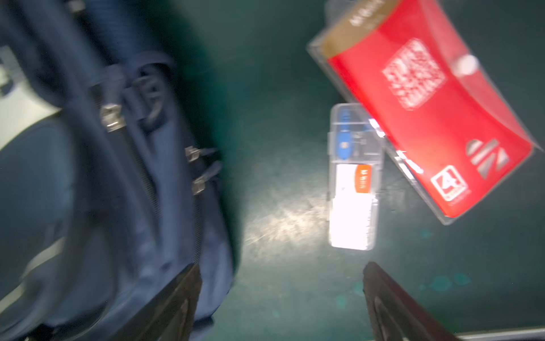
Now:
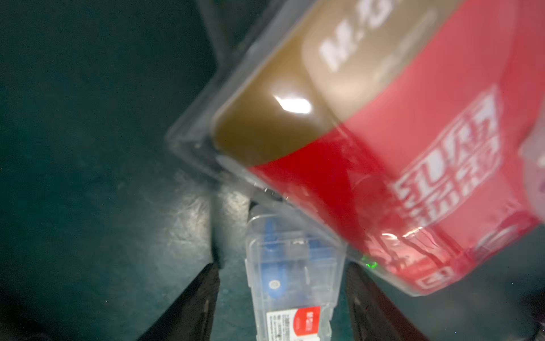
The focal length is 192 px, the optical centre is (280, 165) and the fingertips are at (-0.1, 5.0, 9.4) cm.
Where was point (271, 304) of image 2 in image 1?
[340, 161]
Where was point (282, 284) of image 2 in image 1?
[348, 145]
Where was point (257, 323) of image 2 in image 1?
[331, 177]
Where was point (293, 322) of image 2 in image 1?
[354, 177]
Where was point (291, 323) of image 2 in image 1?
[353, 177]
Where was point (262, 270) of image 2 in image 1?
[337, 132]
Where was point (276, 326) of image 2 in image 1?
[343, 178]
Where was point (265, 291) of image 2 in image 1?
[338, 150]
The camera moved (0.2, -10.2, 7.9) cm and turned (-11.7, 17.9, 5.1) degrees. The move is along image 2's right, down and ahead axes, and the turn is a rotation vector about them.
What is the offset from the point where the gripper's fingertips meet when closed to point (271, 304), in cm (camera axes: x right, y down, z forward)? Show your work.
Same point in image 1: (340, 161)
Lens distortion: small
Corrected for the turn = (340, 161) rotated by (11.7, -17.9, -5.1) degrees = (276, 119)
Shift in y = 119 - 304 = -185 px
Pixels from centre = 119 - 165 = -46 px
Depth = (focal length * move down - pixels from centre * move ahead) / shift = (192 * (-10.2) - (-46) * 7.9) / (-185) = (-1958.4 - (-363.4)) / (-185) = -1595 / (-185) = 8.6 cm
Right of the camera ≈ -0.4 cm
Down from the camera ≈ 5.9 cm
Offset = (right, down, depth) - fingertips = (-0.4, 5.9, 8.6) - (-0.1, 5.0, 9.4) = (-0.3, 0.9, -0.8) cm
Between the fingers? yes
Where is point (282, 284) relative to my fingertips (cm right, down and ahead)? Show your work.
Same point in image 1: (348, 145)
Lens distortion: small
Corrected for the turn = (348, 145) rotated by (11.7, -17.9, -5.1) degrees = (283, 103)
Shift in y = 103 - 284 = -181 px
Pixels from centre = 103 - 165 = -62 px
Depth = (focal length * move down - pixels from centre * move ahead) / shift = (192 * (-10.2) - (-62) * 7.9) / (-181) = (-1958.4 - (-489.8)) / (-181) = -1468.6 / (-181) = 8.1 cm
Right of the camera ≈ 0.1 cm
Down from the camera ≈ 4.7 cm
Offset = (right, down, depth) - fingertips = (0.1, 4.7, 8.1) - (-0.1, 5.0, 9.4) = (0.2, -0.3, -1.3) cm
Between the fingers? yes
